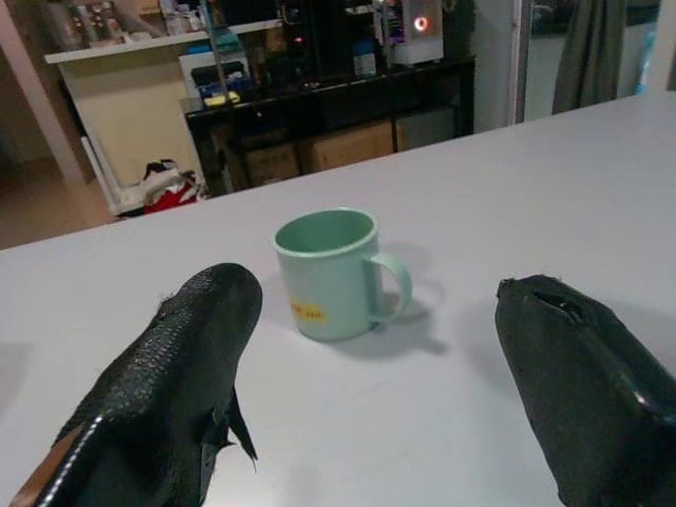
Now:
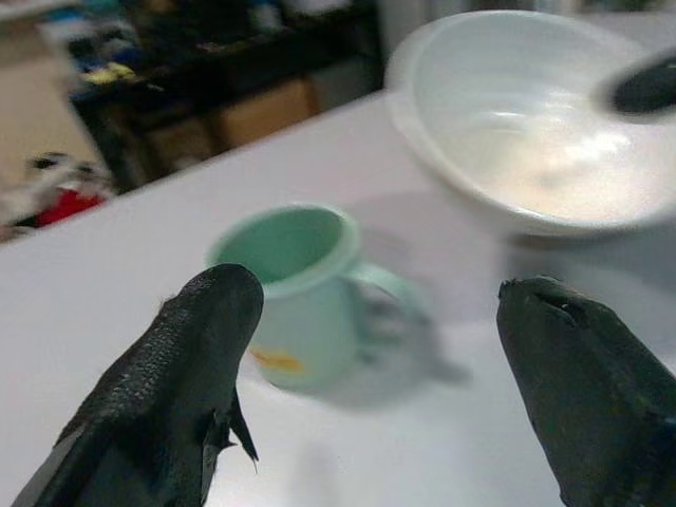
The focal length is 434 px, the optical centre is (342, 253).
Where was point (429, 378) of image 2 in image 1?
[418, 349]
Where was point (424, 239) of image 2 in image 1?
[446, 256]
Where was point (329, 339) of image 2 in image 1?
[346, 304]
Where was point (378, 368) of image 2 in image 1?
[382, 337]
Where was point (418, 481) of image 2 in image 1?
[388, 409]
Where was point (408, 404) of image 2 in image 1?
[396, 363]
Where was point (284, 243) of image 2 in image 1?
[329, 234]
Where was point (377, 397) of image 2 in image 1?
[375, 356]
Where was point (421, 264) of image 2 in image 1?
[438, 273]
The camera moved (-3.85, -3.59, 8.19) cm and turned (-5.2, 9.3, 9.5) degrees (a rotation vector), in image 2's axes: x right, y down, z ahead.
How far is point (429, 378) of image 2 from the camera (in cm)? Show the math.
In image 1: (418, 349)
Lens distortion: small
With the camera's turn undone = (418, 349) rotated by (5.2, -9.3, -9.5) degrees = (358, 300)
Shift in y = 300 - 378 = -78 px
Pixels from centre = 300 - 253 = 47 px
Depth = (focal length · move down - pixels from centre · move ahead) / shift = (434 · (-3.59) - 47 · 8.19) / (-78) = (-1558.06 - 384.93) / (-78) = -1942.99 / (-78) = 24.9 cm
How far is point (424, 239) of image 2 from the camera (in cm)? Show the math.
In image 1: (446, 256)
Lens distortion: small
With the camera's turn undone = (446, 256) rotated by (5.2, -9.3, -9.5) degrees = (370, 206)
Shift in x = 370 - 424 = -54 px
Pixels from centre = 370 - 342 = 28 px
Depth = (focal length · move right - pixels from centre · move ahead) / shift = (434 · (-3.85) - 28 · 8.19) / (-54) = (-1670.9 - 229.32) / (-54) = -1900.22 / (-54) = 35.2 cm
